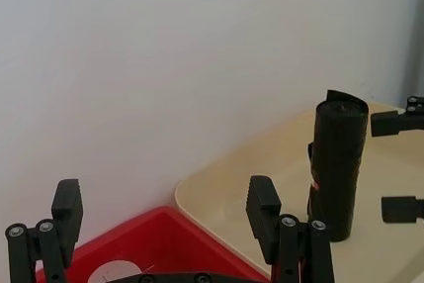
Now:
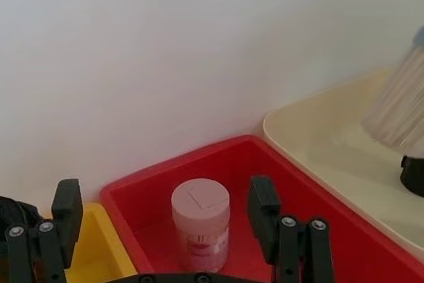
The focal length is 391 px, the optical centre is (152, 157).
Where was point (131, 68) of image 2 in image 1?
[34, 165]
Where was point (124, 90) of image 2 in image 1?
[29, 186]
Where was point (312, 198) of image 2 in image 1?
[223, 264]
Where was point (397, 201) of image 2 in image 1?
hidden
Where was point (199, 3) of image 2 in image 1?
[92, 98]
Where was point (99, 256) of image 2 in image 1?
out of view
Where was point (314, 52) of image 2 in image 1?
[212, 123]
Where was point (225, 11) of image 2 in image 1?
[119, 101]
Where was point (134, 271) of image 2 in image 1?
out of view
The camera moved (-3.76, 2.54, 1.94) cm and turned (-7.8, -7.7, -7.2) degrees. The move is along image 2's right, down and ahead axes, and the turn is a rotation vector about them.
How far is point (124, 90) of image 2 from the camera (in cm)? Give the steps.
Match in image 1: (29, 186)
Lens distortion: small
With the camera's turn undone = (29, 186) rotated by (7.8, 7.7, 7.2) degrees = (85, 121)
Disparity in x = 85 - 124 = -39 px
Pixels from centre = 85 - 152 = -67 px
Depth = (focal length * move right - pixels from centre * move ahead) / disparity = (391 * (-3.76) - (-67) * 1.94) / (-39) = (-1470.16 - (-129.98)) / (-39) = -1340.18 / (-39) = 34.4 cm
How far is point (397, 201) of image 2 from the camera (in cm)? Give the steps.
Match in image 1: hidden, so can't triangulate
Estimated depth ~ 43.4 cm
